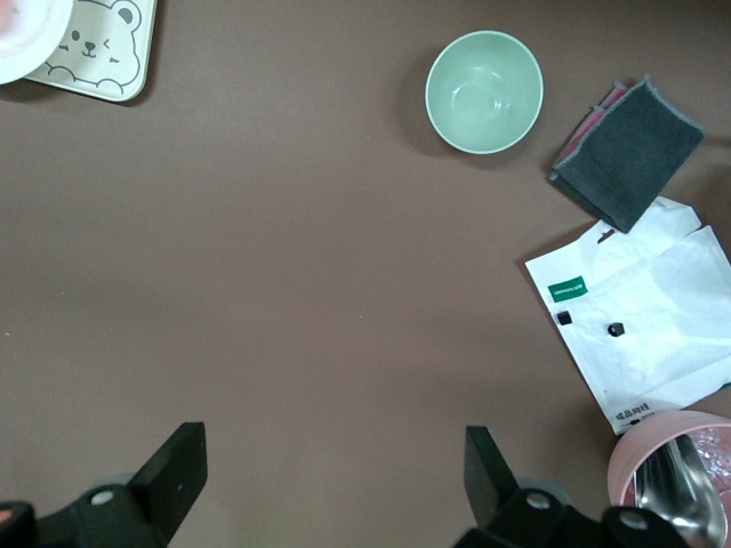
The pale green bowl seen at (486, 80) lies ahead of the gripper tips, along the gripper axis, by thirty-five centimetres.
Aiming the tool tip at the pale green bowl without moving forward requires fourteen centimetres to the right and twenty-four centimetres up.
